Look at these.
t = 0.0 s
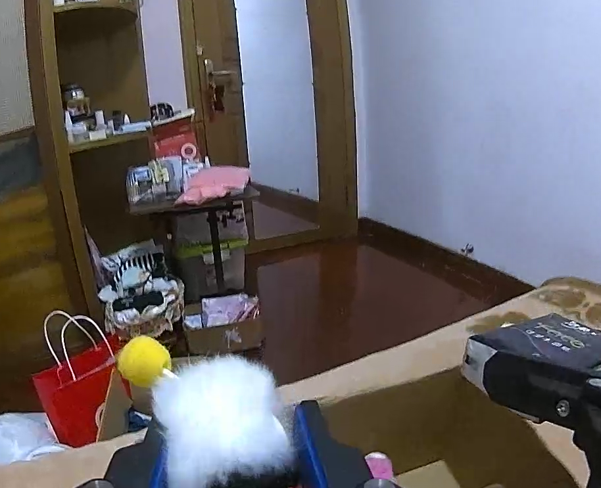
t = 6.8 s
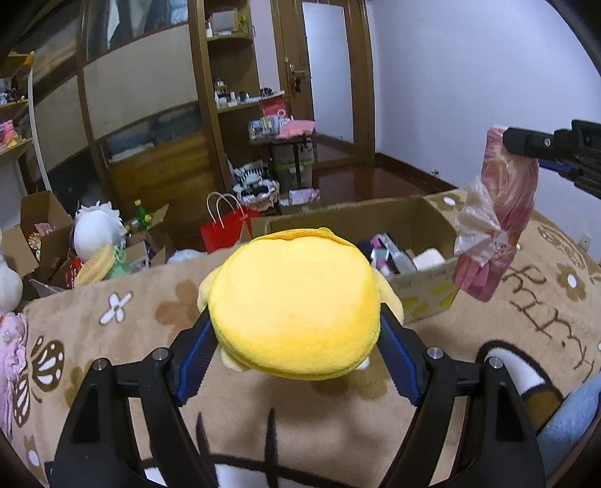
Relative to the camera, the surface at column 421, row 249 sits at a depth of 0.34 m.
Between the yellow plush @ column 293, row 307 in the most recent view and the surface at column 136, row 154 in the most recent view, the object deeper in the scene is the surface at column 136, row 154 in the most recent view.
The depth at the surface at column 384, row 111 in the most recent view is 1.82 m.
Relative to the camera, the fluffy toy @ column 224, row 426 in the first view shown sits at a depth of 0.09 m.
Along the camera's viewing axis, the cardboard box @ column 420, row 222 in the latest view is 0.33 m out.
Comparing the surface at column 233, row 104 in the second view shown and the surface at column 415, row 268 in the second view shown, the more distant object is the surface at column 233, row 104 in the second view shown.
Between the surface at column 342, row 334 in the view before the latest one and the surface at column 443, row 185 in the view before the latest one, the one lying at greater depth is the surface at column 443, row 185 in the view before the latest one.
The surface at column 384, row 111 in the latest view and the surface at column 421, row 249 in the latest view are 2.05 m apart.
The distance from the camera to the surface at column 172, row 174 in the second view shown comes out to 1.16 m.
